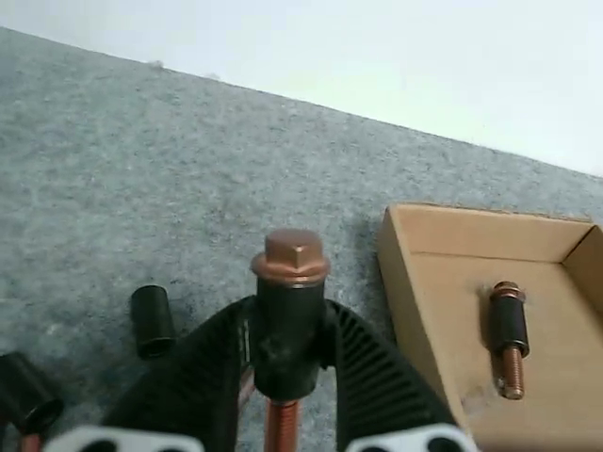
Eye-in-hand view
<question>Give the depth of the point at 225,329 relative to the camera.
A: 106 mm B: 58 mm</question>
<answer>A</answer>
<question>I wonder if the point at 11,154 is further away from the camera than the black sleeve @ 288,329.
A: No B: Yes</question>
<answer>B</answer>
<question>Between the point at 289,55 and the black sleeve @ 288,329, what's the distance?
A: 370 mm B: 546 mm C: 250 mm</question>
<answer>A</answer>
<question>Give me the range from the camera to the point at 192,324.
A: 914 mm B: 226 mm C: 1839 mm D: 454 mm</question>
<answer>B</answer>
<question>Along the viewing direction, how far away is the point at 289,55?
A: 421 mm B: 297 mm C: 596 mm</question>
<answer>A</answer>
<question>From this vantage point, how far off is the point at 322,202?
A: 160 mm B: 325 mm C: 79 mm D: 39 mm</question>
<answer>B</answer>
